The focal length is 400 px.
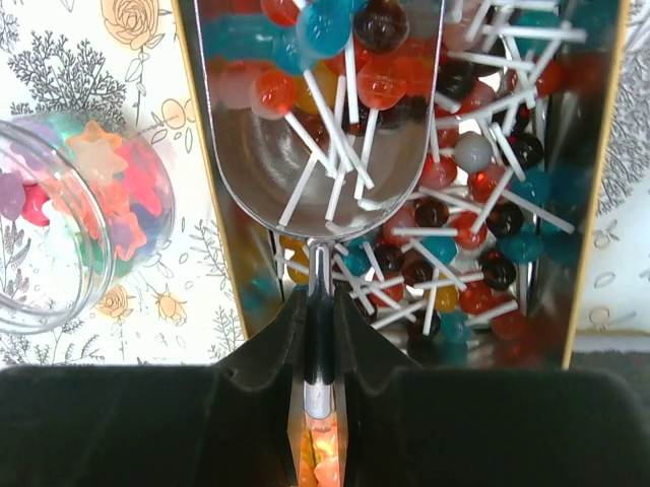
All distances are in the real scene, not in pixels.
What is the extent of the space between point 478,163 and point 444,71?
0.04m

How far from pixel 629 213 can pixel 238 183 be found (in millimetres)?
151

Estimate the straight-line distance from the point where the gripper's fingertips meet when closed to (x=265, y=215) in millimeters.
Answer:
46

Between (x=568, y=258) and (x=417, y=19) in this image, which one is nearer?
(x=417, y=19)

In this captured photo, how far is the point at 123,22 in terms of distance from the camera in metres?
0.17

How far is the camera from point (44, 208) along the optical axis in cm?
18.4

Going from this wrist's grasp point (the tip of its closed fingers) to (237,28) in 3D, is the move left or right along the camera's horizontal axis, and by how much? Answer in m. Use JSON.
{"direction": "left", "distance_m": 0.021}

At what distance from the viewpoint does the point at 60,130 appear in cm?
16.2

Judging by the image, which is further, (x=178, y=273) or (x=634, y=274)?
(x=178, y=273)

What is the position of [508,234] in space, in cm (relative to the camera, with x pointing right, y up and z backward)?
(7.1, 0.5, -15.4)

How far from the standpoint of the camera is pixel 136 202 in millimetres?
173

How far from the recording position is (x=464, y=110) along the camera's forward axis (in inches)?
5.31

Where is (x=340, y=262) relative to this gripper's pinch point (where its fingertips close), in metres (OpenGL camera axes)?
(0.008, 0.013, -0.018)

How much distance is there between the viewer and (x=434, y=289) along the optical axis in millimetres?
164

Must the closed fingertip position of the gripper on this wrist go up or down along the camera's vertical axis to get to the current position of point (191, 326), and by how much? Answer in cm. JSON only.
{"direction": "down", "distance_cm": 2.4}

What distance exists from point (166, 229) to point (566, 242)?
17.1 centimetres

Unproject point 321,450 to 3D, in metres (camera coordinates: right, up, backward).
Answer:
(-0.002, -0.116, -0.226)

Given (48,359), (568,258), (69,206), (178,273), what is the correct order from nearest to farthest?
(568,258) < (69,206) < (178,273) < (48,359)

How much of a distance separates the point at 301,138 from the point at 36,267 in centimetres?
20.2

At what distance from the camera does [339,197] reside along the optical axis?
4.51 inches

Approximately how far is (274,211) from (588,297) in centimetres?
14.4

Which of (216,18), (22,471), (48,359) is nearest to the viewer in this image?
(22,471)

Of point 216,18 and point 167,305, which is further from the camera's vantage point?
point 167,305

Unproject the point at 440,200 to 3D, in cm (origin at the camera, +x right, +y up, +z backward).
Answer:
(4.5, 1.9, -15.6)

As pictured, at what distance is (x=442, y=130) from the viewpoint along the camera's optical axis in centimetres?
14.2

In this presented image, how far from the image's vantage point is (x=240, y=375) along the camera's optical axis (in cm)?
7.2

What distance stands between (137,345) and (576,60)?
24.9 centimetres
